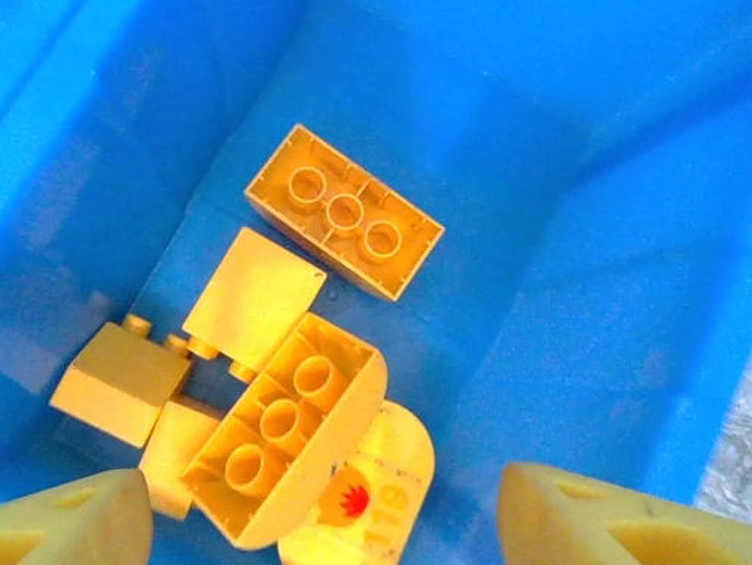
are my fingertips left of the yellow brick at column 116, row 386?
No
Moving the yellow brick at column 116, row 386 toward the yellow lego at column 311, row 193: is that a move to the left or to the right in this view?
Right
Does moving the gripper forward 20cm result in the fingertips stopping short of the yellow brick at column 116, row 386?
No
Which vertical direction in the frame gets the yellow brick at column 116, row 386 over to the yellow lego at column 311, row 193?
Up
